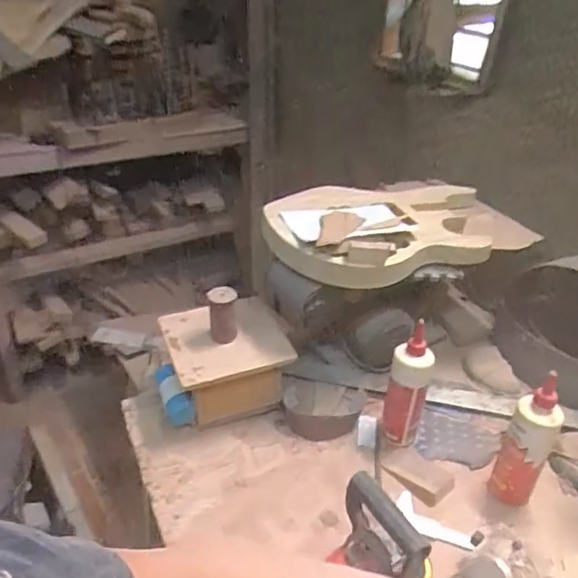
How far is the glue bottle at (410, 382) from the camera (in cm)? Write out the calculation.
Opposite edges: (421, 318), (396, 446)
Physical size: about 22.4 cm
Apparent size = sqrt((421 - 396)^2 + (446 - 318)^2) = 130 px
Focal length: about 560 px
Distance from the camera = focal length * physical size / apparent size = 560 * 22.4 / 130 = 96.5 cm
